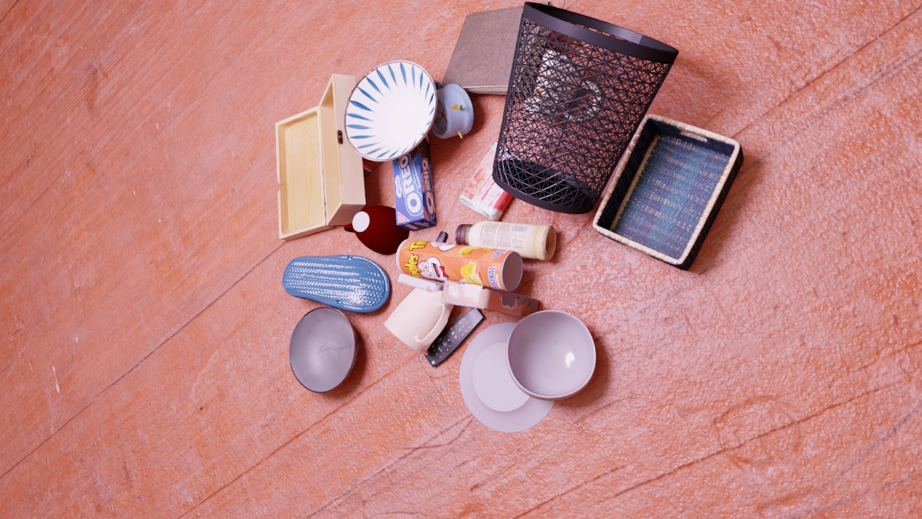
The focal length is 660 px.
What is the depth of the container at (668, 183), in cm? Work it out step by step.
Edge pixels: (699, 127), (642, 252)
Physical size across the line of sight: about 19.7 cm
Apparent size = sqrt((699 - 642)^2 + (252 - 127)^2) = 137 px
Depth = focal length * physical size / apparent size = 660 * 19.7 / 137 = 94.9 cm
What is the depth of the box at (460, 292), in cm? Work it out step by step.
Edge pixels: (398, 280), (539, 304)
Physical size across the line of sight: about 21.4 cm
Apparent size = sqrt((539 - 398)^2 + (304 - 280)^2) = 143 px
Depth = focal length * physical size / apparent size = 660 * 21.4 / 143 = 98.8 cm
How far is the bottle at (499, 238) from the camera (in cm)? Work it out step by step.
Edge pixels: (455, 235), (556, 242)
Physical size across the line of sight: about 16.4 cm
Apparent size = sqrt((556 - 455)^2 + (242 - 235)^2) = 101 px
Depth = focal length * physical size / apparent size = 660 * 16.4 / 101 = 107.2 cm
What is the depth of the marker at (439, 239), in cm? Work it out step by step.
Edge pixels: (445, 231), (430, 291)
Physical size across the line of sight: about 10.6 cm
Apparent size = sqrt((445 - 430)^2 + (291 - 231)^2) = 62 px
Depth = focal length * physical size / apparent size = 660 * 10.6 / 62 = 112.8 cm
